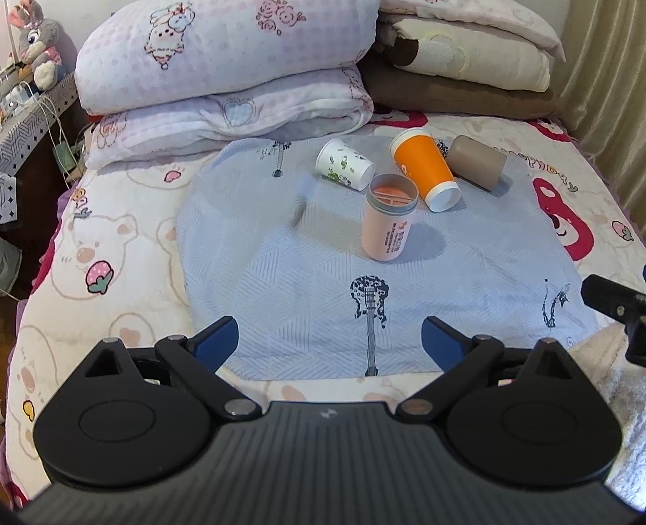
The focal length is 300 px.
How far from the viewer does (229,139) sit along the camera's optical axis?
22.81 inches

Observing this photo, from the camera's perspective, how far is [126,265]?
42.7 cm

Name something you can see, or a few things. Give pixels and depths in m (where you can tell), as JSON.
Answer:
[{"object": "plush rabbit", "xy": [36, 45]}, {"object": "light blue cloth", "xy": [323, 291], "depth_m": 0.389}, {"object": "orange cup", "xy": [426, 174], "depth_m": 0.450}, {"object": "pink cup", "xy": [389, 218], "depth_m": 0.336}, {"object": "brown cup", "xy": [477, 168], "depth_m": 0.477}]

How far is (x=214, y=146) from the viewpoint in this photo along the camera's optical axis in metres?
0.590

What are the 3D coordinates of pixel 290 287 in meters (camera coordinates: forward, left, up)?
(0.392, 0.048, -0.051)

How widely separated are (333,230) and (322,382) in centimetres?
22.0

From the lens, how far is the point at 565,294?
0.377m

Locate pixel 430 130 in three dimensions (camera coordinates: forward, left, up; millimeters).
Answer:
(653, -250, 284)

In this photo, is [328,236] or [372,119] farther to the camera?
[372,119]

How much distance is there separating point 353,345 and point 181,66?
21.48 inches

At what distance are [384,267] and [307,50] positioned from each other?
40.7 centimetres

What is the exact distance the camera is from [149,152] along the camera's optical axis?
542 mm

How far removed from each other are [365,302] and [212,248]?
23.9 cm

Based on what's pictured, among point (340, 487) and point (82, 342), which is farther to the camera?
point (82, 342)

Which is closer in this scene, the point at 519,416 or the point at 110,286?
the point at 519,416

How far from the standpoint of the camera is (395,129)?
643 millimetres

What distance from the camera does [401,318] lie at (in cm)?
37.2

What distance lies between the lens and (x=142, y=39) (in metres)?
0.379
